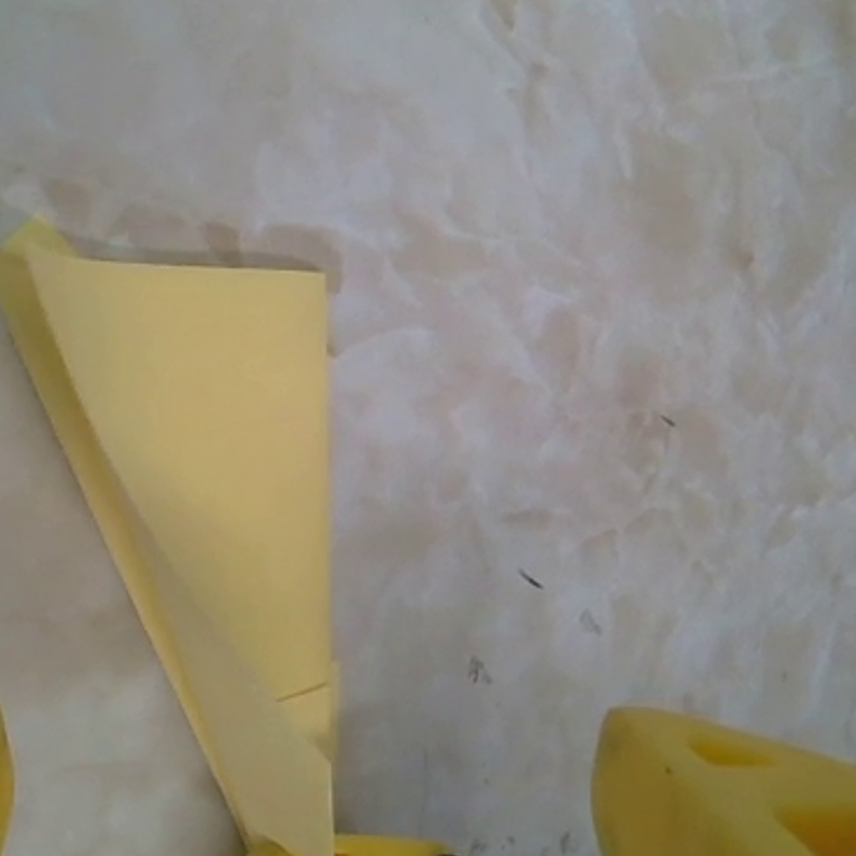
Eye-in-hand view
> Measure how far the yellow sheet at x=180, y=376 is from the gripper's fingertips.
0.107 meters.
